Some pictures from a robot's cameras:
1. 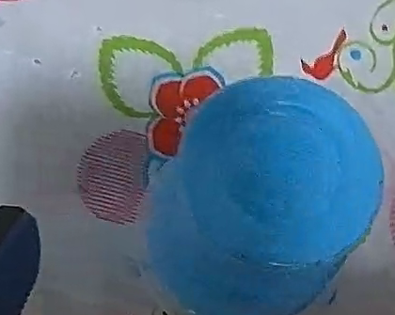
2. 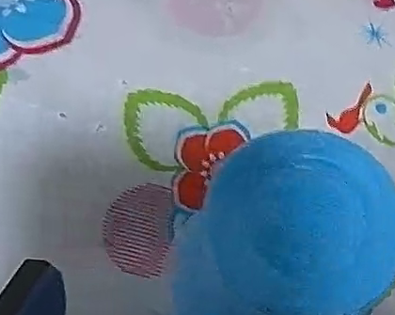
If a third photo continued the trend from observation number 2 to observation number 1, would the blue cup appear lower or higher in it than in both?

higher

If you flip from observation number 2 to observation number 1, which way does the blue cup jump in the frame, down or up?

up

